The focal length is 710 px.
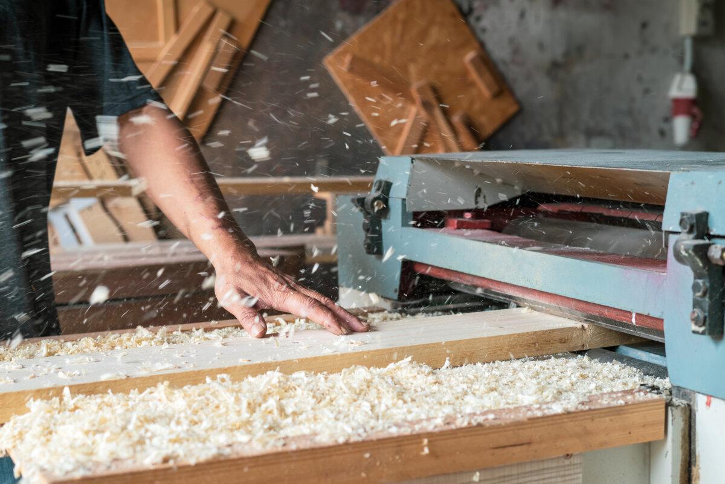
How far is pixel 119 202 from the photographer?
4.48 metres

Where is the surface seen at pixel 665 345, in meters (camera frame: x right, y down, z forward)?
(0.44, 0.15, 1.02)

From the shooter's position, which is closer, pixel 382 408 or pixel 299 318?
pixel 382 408

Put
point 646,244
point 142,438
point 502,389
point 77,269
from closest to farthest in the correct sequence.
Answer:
point 142,438 → point 502,389 → point 646,244 → point 77,269

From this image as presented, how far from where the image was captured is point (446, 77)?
16.3 feet

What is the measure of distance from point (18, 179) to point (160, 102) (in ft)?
1.17

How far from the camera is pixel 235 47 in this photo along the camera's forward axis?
452 centimetres

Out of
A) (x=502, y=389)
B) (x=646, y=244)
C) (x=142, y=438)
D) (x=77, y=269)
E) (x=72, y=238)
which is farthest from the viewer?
(x=72, y=238)

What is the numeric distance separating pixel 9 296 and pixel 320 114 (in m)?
3.33

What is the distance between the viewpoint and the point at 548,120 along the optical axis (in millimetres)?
5062

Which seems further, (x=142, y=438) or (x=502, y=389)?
(x=502, y=389)

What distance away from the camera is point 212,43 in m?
4.48

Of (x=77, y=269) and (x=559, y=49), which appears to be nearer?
(x=77, y=269)

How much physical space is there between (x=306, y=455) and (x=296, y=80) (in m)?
4.08

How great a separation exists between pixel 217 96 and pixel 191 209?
10.6 feet

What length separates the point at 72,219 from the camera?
4.37 metres

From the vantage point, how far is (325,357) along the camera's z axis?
1.09 metres

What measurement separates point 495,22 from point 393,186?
12.6 ft

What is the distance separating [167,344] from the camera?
1210 mm

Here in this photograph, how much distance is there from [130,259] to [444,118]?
263cm

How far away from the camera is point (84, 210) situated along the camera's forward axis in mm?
4359

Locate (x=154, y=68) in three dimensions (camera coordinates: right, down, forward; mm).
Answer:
(-1320, -1097, 4484)

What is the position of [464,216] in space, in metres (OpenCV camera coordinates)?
(0.24, -0.06, 1.63)
